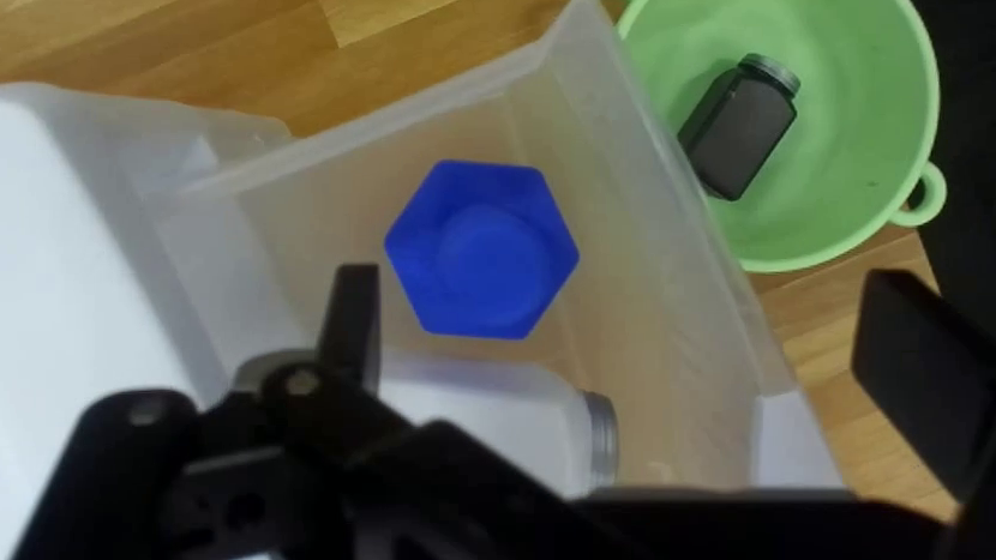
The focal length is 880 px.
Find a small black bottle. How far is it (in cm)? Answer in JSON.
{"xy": [736, 128], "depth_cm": 42.3}
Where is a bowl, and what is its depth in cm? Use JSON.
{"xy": [855, 114], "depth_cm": 45.2}
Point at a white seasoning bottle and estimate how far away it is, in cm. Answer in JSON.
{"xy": [493, 408], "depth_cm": 19.6}
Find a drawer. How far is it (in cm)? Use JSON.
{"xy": [679, 344], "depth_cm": 20.4}
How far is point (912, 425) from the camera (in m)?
0.141
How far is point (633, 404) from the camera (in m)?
0.234
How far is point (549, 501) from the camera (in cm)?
8.7
